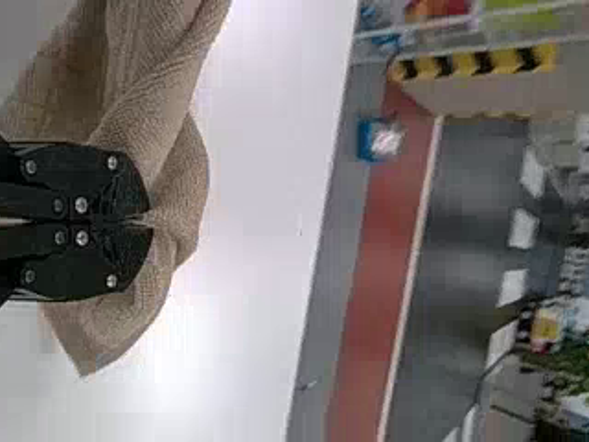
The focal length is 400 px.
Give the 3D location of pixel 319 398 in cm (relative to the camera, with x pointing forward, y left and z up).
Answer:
(227.6, -14.1, -101.2)

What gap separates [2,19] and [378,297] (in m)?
2.71

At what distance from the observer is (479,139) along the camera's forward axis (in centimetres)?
412.4

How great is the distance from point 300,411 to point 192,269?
199.8 cm

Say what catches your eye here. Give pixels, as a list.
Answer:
- towel (184,185)

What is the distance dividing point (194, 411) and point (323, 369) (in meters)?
1.99

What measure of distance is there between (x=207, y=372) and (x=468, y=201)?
4.11 m

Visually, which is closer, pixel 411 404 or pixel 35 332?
pixel 35 332

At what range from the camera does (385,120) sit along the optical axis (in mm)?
2177

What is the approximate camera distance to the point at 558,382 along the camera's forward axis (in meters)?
7.37

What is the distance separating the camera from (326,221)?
6.784 ft

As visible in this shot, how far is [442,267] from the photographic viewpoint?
372.0 cm

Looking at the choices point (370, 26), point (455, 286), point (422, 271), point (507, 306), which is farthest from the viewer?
point (507, 306)

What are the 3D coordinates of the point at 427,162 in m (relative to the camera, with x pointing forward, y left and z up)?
(3.103, -1.030, 0.449)

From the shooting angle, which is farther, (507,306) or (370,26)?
(507,306)

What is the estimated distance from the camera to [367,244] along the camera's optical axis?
250.6 cm

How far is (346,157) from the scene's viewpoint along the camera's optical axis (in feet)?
7.00

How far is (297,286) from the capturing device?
0.51m
